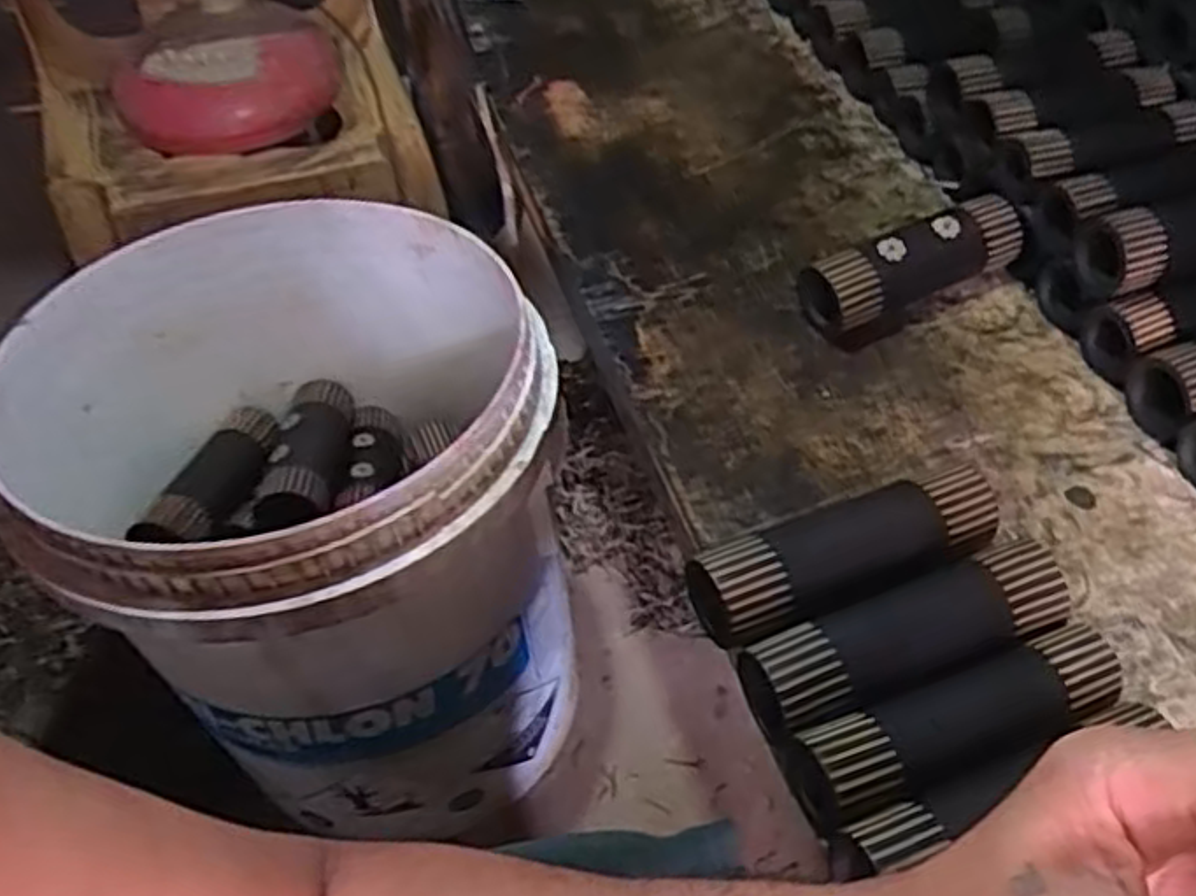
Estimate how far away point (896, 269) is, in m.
0.756
